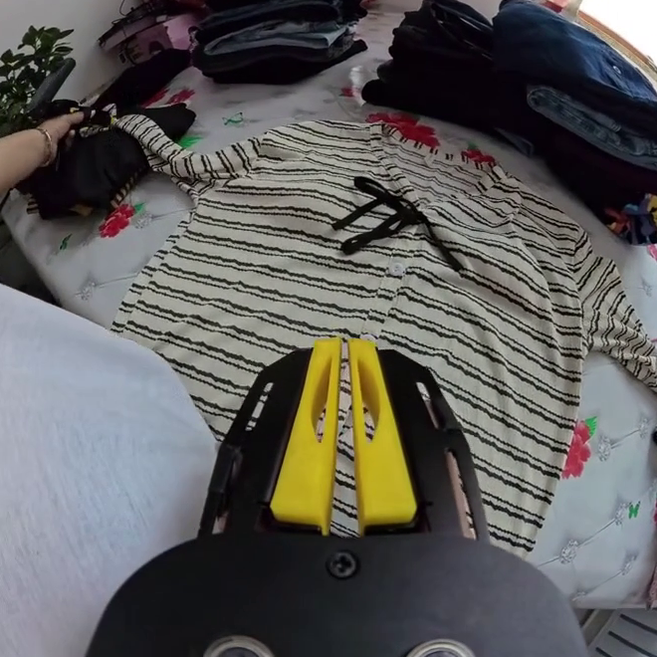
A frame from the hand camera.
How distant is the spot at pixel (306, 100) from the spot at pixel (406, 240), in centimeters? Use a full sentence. The straight-line distance between the spot at pixel (406, 240) and the spot at pixel (306, 100) is 44.9 cm.
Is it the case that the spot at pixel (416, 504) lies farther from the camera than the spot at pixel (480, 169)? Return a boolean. False
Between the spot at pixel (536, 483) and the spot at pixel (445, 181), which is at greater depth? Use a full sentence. Of the spot at pixel (536, 483) and the spot at pixel (445, 181), the more distant from the viewpoint is the spot at pixel (445, 181).
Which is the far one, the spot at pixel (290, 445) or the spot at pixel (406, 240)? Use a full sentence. Looking at the spot at pixel (290, 445) and the spot at pixel (406, 240), the one further back is the spot at pixel (406, 240).
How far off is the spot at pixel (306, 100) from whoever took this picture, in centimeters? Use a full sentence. The camera sees the spot at pixel (306, 100) at a depth of 49.4 cm.
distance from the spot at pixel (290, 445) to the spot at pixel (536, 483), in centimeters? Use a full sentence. The distance separating the spot at pixel (290, 445) and the spot at pixel (536, 483) is roughly 31.9 cm.
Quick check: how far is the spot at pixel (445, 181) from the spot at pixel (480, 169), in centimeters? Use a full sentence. The direct distance between the spot at pixel (445, 181) and the spot at pixel (480, 169) works out to 9.1 cm.
